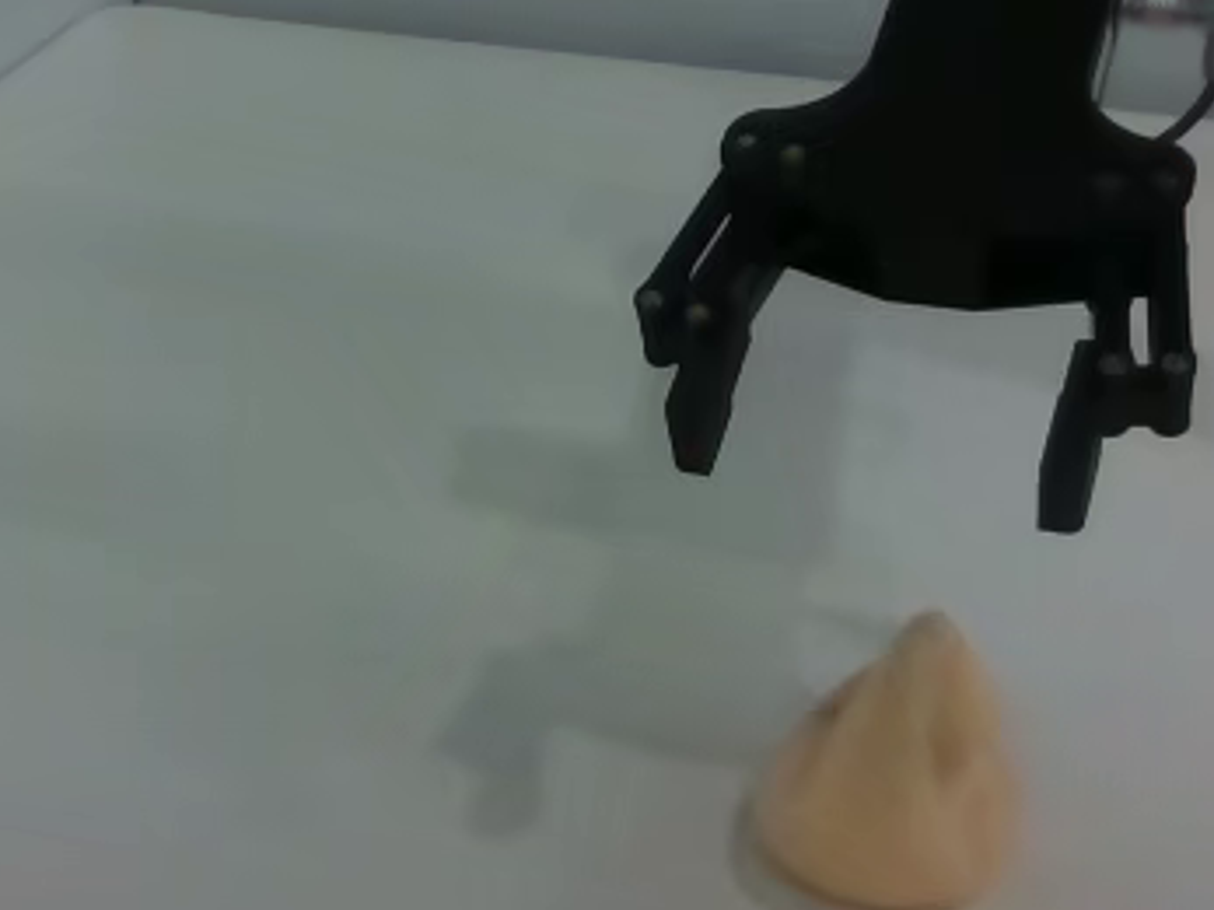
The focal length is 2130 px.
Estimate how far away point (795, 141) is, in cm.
43.0
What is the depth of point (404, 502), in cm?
60.9
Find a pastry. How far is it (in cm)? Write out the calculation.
Position in the image: (890, 775)
Edge pixels: (820, 701), (992, 889)
Size in pixels = sqrt((992 - 820)**2 + (889 - 701)**2) = 255 px
True size ~ 5.6 cm
Distance = focal length * true size / size in pixels = 2130 * 5.6 / 255 = 46.8 cm
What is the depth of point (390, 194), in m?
0.817
